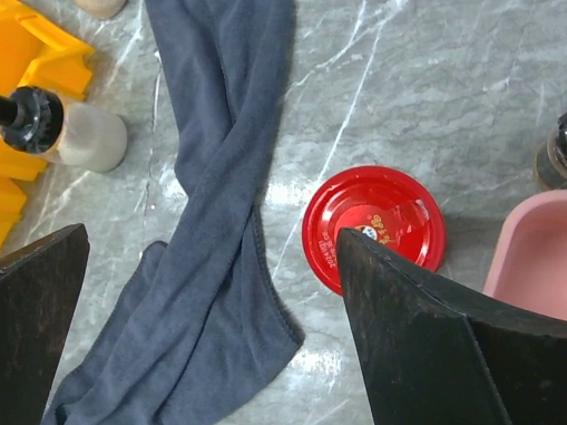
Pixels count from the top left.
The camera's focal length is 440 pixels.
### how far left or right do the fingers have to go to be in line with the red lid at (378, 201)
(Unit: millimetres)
78 mm right to line up with the red lid at (378, 201).

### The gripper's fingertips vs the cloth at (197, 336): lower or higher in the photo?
The gripper's fingertips are higher in the photo.

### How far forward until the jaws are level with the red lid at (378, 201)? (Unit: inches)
The red lid at (378, 201) is 1.8 in ahead.

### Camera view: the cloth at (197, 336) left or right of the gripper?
I'd say left.

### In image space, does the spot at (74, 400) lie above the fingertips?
No.

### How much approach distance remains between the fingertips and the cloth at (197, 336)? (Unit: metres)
Estimated 0.058 m.

